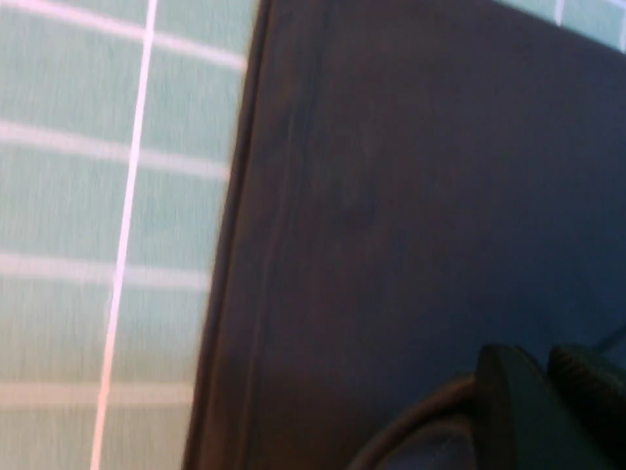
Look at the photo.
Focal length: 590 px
pixel <30, 341>-pixel <509, 282> closer to camera ... pixel <30, 341>
sensor-to-pixel <481, 404> distance (centimetres) ... 10
pixel <481, 404> to pixel <30, 341> dist (centimetres) ... 15
pixel <259, 187> vs pixel <27, 60> closest ... pixel <27, 60>
pixel <254, 365> z-depth (centimetres) ... 22
pixel <147, 296> camera range (centimetres) ... 21
dist pixel <147, 296> to pixel <509, 282> (centimetres) ... 17
